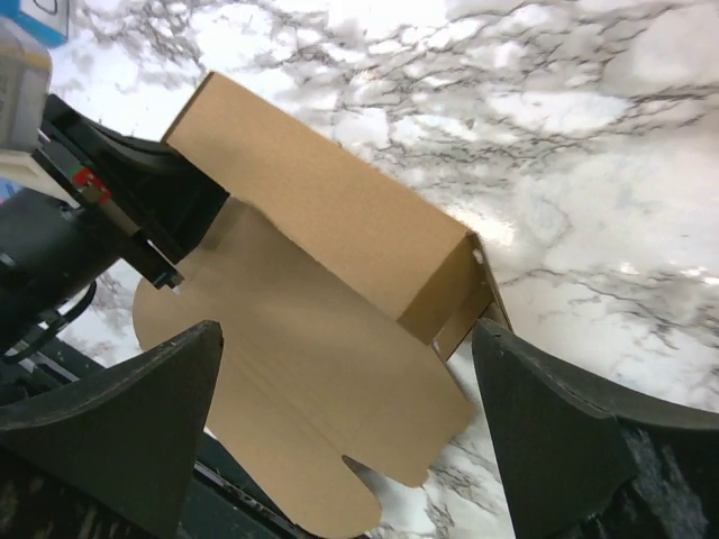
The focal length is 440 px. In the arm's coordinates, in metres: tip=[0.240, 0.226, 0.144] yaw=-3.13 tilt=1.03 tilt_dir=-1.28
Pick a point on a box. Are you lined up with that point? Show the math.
Box: at (328, 244)
Where the gripper would land, going straight down: (395, 326)
Error right in the image ~ -0.030 m
Error up in the image ~ 0.037 m
Image right, in the arm's axes = (cos(yaw), sin(yaw)) = (cos(-3.13), sin(-3.13)) = (-1.000, -0.012)
Image up, in the arm's axes = (-sin(yaw), cos(yaw)) = (0.012, -1.000)
Move = error right * image right + error up * image up = -0.030 * (-1.000, -0.012) + 0.037 * (0.012, -1.000) = (0.030, -0.037) m
Goal = tip + move = (0.240, 0.226) + (0.030, -0.037) = (0.270, 0.189) m
Length of the move = sqrt(0.030**2 + (-0.037)**2) = 0.048 m
Lined up (within 0.02 m)? 0.048 >= 0.02, so no
